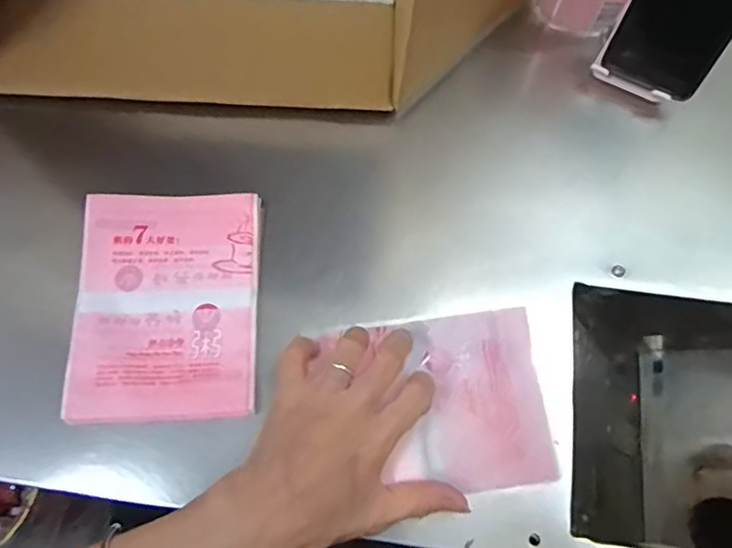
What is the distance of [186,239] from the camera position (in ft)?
1.371

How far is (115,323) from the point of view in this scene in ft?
1.291

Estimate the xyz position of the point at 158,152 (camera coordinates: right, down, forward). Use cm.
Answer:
(-23.8, -13.9, 64.4)

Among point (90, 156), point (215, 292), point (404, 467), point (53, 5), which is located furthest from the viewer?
point (90, 156)

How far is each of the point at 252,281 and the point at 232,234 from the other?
41 mm

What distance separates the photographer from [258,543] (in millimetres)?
308

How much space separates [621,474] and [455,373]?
208 mm

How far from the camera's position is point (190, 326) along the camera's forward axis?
39.3 cm

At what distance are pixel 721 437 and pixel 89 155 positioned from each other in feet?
2.145

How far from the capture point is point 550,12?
1.591 ft

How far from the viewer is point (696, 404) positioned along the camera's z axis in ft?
1.679

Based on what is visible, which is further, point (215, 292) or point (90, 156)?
point (90, 156)

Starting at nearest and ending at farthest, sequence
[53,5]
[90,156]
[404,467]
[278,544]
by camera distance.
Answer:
[278,544] < [404,467] < [53,5] < [90,156]

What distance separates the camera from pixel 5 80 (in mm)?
462

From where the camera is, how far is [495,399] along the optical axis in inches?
15.17

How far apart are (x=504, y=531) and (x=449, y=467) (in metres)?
0.050

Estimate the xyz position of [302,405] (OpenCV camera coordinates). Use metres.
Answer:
(-0.038, 0.079, 0.337)

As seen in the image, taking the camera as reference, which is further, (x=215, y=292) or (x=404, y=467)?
(x=215, y=292)

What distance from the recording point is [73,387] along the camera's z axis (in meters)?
0.374

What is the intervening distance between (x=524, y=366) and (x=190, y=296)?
240mm

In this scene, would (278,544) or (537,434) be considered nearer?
(278,544)

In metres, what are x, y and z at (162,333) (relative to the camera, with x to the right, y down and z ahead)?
(-0.143, 0.042, 0.395)

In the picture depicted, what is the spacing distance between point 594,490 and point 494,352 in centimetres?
15.0
